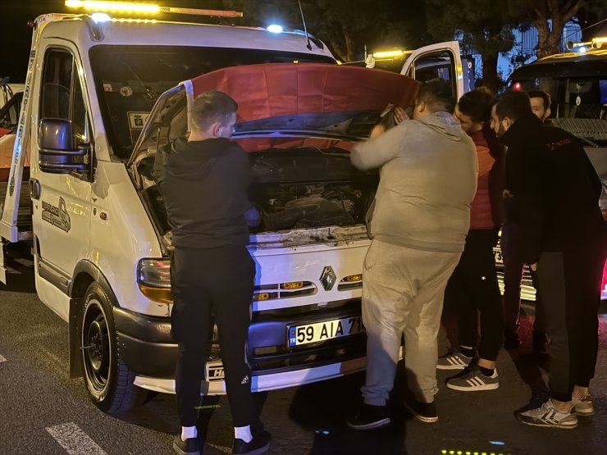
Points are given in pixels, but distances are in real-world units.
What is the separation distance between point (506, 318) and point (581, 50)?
16.9 ft

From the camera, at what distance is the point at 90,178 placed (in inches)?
174

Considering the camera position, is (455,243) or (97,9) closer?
(455,243)

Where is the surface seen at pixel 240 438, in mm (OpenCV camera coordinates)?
(-327, 1099, 3855)

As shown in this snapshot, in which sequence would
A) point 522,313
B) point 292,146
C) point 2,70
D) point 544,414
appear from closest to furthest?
point 544,414 → point 292,146 → point 522,313 → point 2,70

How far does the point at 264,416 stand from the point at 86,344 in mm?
1196

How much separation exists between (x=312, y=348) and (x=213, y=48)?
2.43 m

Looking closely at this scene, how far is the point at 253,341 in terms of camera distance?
391 cm

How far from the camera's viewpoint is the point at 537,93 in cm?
547

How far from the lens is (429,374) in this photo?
14.1 feet

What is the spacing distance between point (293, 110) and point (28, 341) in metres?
2.88

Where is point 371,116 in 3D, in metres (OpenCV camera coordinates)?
(0.45, -0.73, 4.88)

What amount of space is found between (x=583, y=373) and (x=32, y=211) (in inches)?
157

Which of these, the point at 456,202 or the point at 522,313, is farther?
the point at 522,313

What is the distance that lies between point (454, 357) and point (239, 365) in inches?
81.2

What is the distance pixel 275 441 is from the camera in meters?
4.09

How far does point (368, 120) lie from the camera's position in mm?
4934

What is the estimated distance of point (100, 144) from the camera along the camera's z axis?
4426 mm

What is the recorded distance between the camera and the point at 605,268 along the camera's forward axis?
5.66m

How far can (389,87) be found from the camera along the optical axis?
462cm

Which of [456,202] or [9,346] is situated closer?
[456,202]

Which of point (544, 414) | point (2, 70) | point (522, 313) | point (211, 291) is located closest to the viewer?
point (211, 291)

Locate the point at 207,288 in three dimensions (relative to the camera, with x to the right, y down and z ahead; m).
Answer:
(-0.47, 0.30, 3.60)
